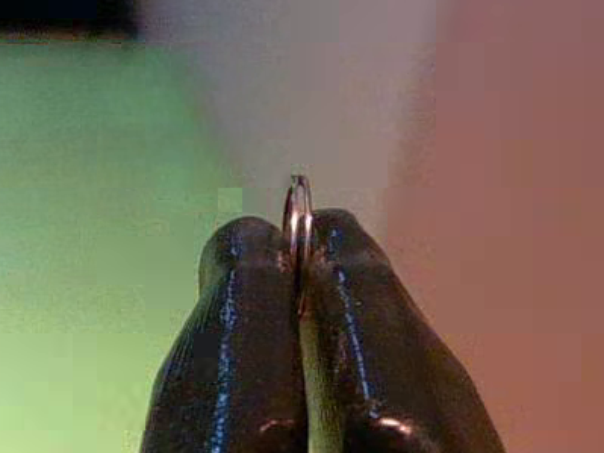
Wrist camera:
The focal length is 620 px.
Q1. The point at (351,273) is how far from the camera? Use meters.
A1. Around 0.077 m.

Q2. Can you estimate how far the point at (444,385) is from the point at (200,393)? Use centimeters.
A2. Around 2.5 cm.

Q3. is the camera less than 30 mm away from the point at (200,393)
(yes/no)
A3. No.

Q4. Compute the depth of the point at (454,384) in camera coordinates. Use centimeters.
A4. Around 6.6 cm.

